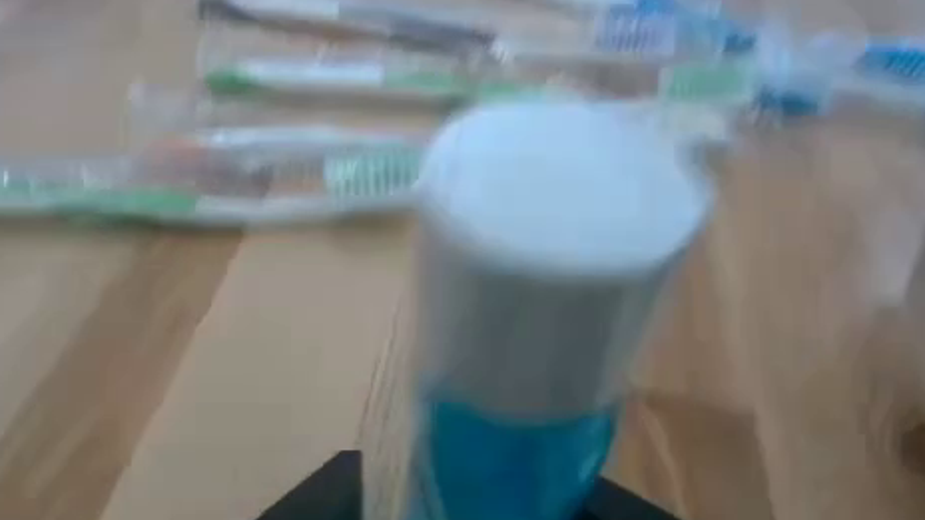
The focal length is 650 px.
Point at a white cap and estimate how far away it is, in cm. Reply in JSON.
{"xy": [567, 196], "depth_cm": 4.9}
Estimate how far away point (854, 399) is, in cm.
14.9
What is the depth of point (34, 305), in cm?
15.5
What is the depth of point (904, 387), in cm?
15.2
